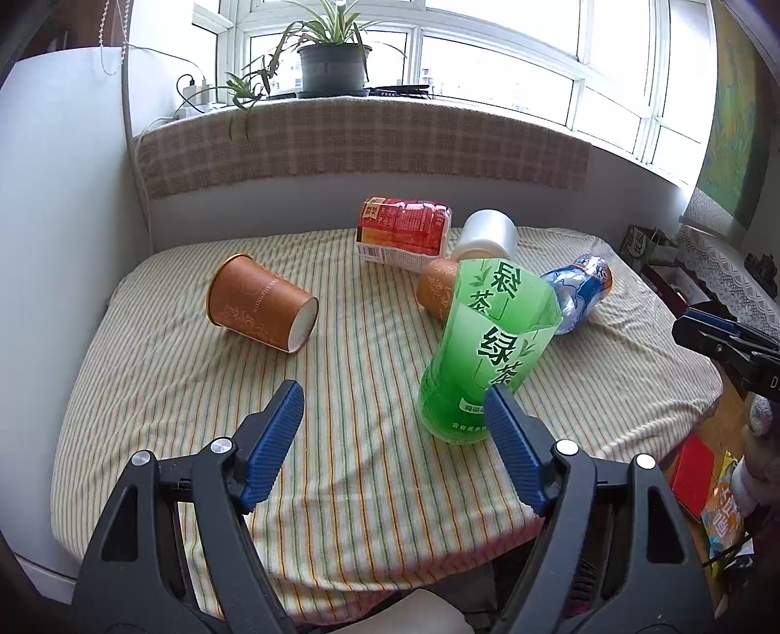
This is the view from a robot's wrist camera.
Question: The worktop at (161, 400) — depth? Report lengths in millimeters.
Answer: 191 millimeters from the camera.

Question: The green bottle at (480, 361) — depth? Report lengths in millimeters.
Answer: 138 millimeters from the camera.

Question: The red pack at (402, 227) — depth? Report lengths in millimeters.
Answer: 303 millimeters from the camera.

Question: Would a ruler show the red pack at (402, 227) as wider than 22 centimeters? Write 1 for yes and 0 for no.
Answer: 0

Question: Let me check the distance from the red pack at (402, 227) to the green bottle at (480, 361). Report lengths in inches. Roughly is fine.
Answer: I'd say 8 inches.

